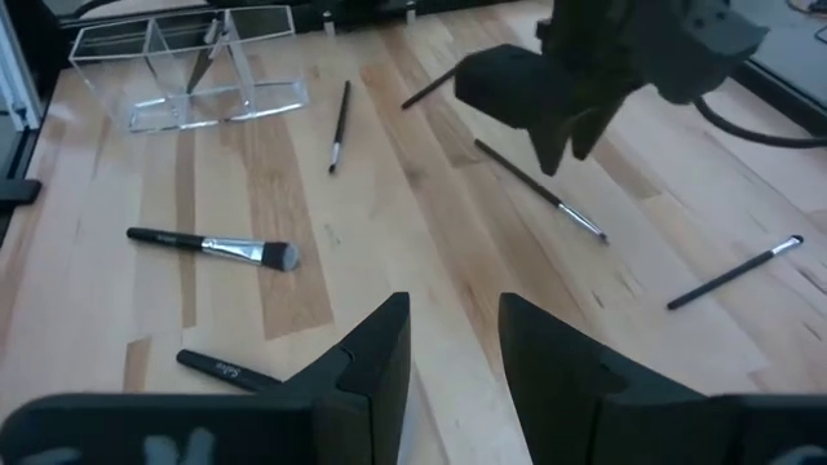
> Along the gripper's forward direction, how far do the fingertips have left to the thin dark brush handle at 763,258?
About 19.6 cm.
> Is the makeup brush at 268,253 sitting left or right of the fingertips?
Left, no doubt.
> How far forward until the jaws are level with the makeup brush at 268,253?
Close to 18.5 cm.
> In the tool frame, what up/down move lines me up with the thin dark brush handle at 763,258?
Move 7.3 cm down.
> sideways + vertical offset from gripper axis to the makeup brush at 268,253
Go 11.8 cm left and 6.5 cm down.
